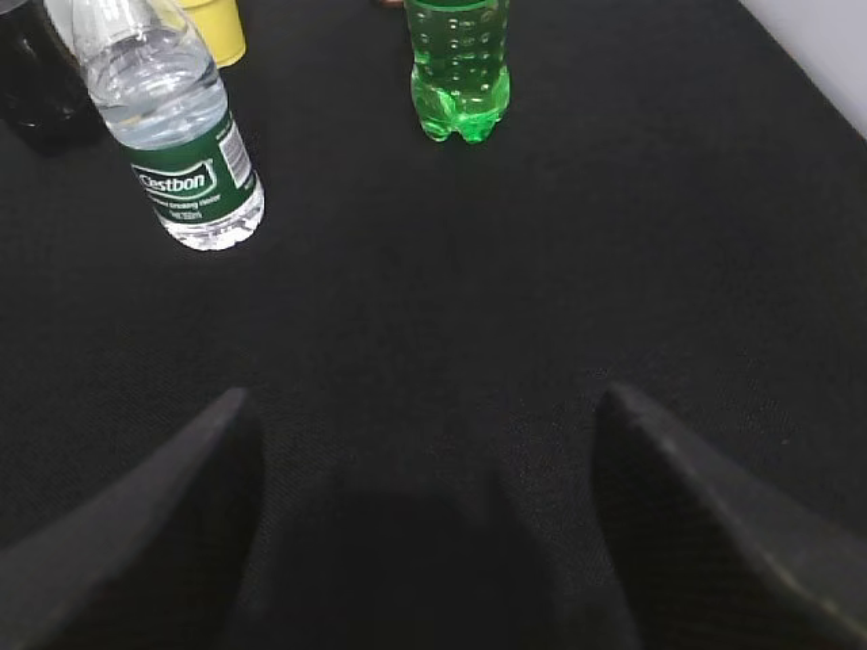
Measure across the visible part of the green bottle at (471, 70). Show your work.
Real size ≈ 5.7 cm
Edge pixels: (412, 72), (508, 70)
Size in the image = √((508 − 412)² + (72 − 70)²) = 96 px
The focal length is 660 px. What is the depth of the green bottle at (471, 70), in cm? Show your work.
Distance from the camera = focal length × real size ÷ size in the image = 660 × 5.7 ÷ 96 = 39.2 cm
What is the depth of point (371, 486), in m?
0.29
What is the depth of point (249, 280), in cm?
35.5
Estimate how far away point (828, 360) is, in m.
0.31
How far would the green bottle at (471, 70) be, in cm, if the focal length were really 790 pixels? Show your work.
Distance from the camera = focal length × real size ÷ size in the image = 790 × 5.7 ÷ 96 = 46.9 cm
